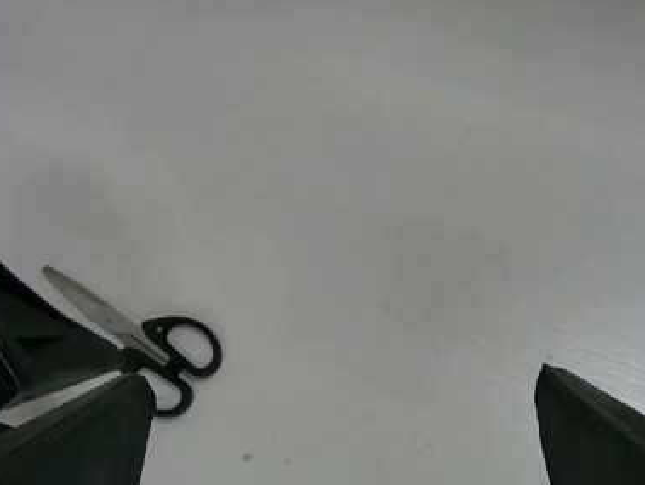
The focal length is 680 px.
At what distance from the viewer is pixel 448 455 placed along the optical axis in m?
0.360

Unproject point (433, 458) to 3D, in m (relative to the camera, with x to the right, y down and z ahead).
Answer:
(0.061, 0.120, 0.361)

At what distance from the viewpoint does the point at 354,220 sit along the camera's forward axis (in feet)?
1.435

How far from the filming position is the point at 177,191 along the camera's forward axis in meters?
0.481

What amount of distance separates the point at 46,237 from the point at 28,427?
0.411 meters

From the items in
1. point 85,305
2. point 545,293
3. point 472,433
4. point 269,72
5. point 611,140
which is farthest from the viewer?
point 269,72

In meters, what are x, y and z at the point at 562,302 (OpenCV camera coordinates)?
(0.140, 0.034, 0.382)

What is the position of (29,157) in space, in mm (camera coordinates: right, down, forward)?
(-221, -63, 528)

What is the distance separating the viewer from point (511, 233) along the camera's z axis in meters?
0.407

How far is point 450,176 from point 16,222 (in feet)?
1.028

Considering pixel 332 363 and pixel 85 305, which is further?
pixel 85 305

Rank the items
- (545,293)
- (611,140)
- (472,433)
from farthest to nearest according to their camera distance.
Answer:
(611,140)
(545,293)
(472,433)

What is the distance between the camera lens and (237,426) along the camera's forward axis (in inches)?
15.62

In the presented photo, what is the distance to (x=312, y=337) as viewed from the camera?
16.13 inches

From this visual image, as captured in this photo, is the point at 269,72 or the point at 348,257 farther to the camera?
the point at 269,72

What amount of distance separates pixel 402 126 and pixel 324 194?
7.1cm

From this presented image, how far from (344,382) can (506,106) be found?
21.1cm

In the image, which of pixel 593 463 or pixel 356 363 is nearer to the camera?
pixel 593 463

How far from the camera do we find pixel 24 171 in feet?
1.716

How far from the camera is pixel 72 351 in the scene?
319mm

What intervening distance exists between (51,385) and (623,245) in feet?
1.031

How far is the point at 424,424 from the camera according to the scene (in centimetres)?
37.1

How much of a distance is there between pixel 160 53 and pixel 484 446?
1.251ft
